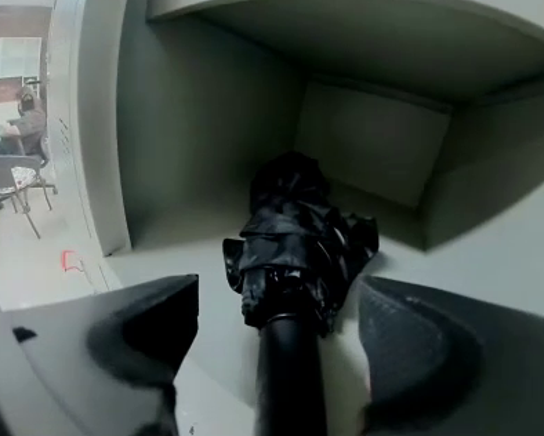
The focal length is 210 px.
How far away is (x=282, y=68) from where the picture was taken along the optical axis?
0.282 m

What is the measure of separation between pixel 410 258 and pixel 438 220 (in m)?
0.066

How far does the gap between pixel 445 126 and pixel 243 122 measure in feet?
1.146

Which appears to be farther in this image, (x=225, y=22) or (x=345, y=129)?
(x=345, y=129)

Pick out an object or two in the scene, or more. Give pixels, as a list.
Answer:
- black folded umbrella (298, 240)

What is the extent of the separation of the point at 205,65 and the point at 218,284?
0.213 metres

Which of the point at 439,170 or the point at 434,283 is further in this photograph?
the point at 439,170

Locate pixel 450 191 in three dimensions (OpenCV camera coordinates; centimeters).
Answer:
(23.1, -2.5, 21.8)

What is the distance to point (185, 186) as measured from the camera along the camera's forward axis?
0.239 m

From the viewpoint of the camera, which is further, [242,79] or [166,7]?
[242,79]

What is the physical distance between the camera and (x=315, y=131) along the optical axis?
41.7 cm

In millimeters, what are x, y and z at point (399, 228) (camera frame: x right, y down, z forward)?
(197, 22, 295)

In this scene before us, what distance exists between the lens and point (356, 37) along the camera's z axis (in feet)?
0.405

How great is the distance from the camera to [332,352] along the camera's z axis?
0.441 ft

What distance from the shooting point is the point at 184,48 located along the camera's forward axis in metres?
0.146

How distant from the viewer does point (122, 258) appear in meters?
0.159

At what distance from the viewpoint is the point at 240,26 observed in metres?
0.154

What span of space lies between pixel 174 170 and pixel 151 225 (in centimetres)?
6.4
